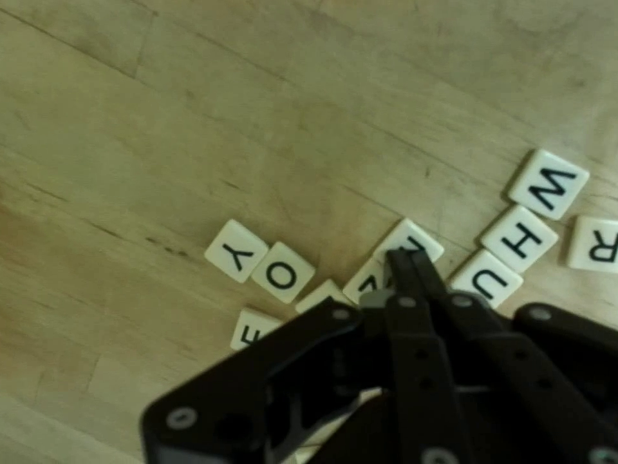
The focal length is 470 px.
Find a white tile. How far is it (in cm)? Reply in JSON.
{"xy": [551, 181], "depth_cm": 15.4}
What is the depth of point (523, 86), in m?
0.150
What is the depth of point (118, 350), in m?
0.204
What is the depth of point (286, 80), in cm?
15.9
